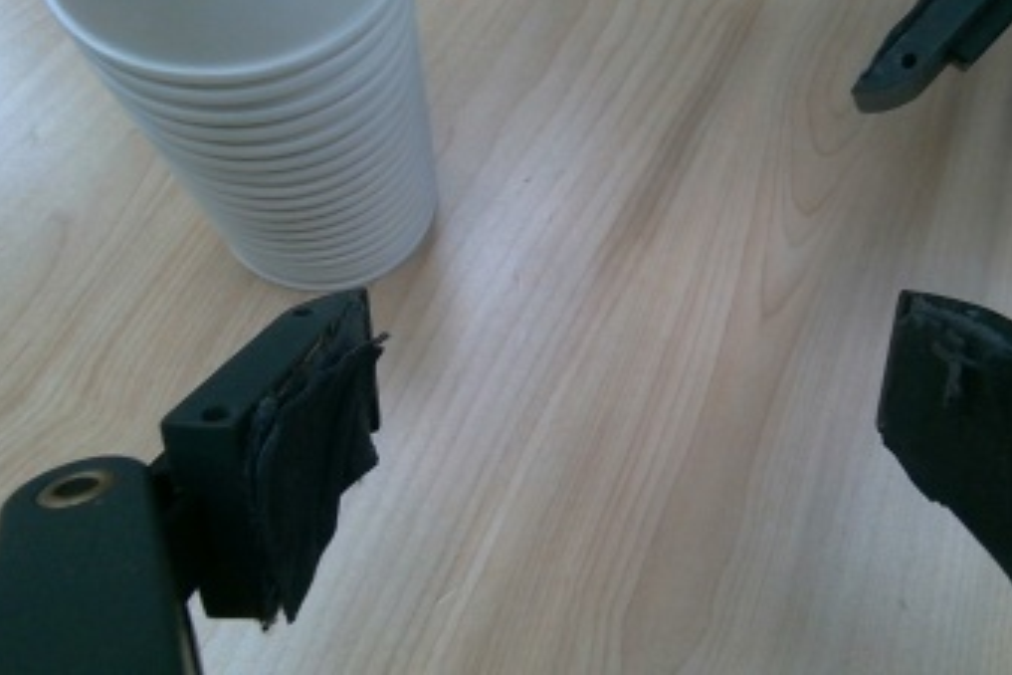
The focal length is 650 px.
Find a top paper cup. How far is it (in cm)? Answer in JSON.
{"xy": [210, 22], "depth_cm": 11.4}
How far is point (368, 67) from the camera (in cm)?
14.1
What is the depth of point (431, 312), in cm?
20.8
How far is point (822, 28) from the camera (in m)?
0.276
